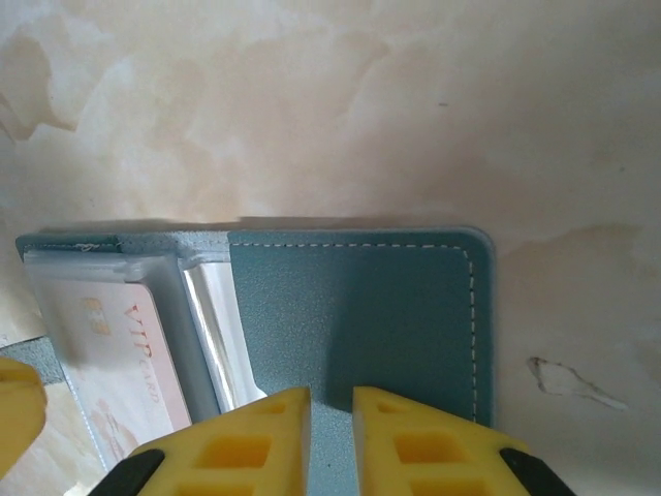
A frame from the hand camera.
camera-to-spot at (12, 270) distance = 0.164 meters
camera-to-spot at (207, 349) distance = 0.114 meters
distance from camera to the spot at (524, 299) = 0.073 meters
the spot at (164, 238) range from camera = 0.110 meters
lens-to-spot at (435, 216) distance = 0.075 meters
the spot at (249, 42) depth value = 0.081 meters
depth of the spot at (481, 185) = 0.069 meters
